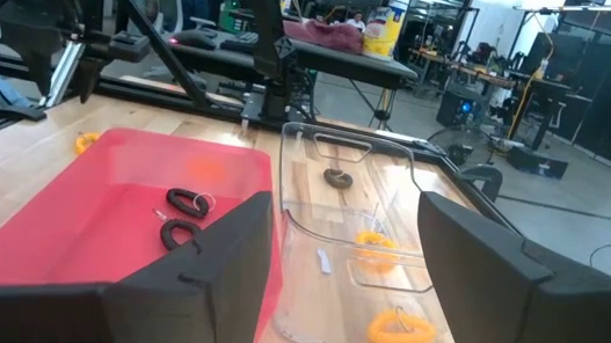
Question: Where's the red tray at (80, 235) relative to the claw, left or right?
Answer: Confirmed: left.

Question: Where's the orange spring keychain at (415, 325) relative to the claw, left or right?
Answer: Confirmed: right.

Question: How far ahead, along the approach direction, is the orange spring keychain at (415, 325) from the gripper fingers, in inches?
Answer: About 6.1 in, forward only.

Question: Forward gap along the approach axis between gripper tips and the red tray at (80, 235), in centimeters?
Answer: 20.1 cm in the pointing direction.

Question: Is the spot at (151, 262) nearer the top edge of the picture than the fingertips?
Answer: No.

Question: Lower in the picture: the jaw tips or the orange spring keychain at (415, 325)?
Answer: In the picture, the orange spring keychain at (415, 325) appears lower than the jaw tips.

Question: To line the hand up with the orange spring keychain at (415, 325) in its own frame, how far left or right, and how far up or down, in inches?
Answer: Shift 3.0 in to the right and 8.2 in down.

